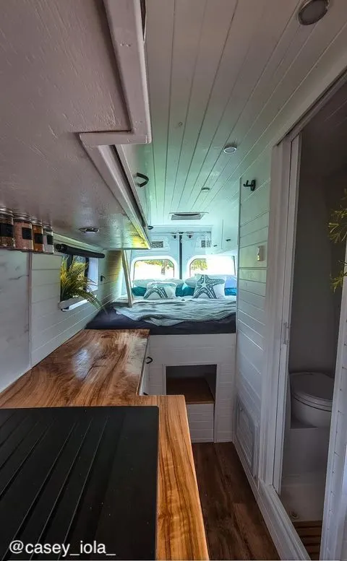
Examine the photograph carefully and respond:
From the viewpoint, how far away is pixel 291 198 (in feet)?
4.46

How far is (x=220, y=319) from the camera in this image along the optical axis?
88.7 inches

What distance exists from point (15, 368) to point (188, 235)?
4059 millimetres

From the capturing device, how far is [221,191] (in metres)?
2.52

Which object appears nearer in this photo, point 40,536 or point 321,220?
point 40,536

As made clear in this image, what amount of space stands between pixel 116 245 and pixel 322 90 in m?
1.98

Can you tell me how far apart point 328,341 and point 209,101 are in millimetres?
1969

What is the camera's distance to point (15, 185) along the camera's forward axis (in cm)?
65

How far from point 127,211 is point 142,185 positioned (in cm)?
29

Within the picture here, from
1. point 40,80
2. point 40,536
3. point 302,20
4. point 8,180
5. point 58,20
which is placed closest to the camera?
point 58,20

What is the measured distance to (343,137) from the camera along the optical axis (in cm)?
146

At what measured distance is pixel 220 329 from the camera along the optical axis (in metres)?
2.19

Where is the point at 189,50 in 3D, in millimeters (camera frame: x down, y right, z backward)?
(-811, 57, -872)

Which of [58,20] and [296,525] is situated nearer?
[58,20]

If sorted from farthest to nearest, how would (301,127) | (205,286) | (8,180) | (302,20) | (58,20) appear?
1. (205,286)
2. (301,127)
3. (302,20)
4. (8,180)
5. (58,20)

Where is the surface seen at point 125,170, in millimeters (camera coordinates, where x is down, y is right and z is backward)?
(-294, -128, -656)

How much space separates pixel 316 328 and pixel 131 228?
170 centimetres

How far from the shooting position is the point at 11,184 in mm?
641

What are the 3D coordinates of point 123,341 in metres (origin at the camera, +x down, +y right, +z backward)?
(0.45, -0.37, -1.85)

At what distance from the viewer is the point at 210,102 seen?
116 centimetres

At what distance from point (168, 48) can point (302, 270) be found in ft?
5.66

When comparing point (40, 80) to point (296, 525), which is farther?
point (296, 525)

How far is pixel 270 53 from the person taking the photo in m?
0.88
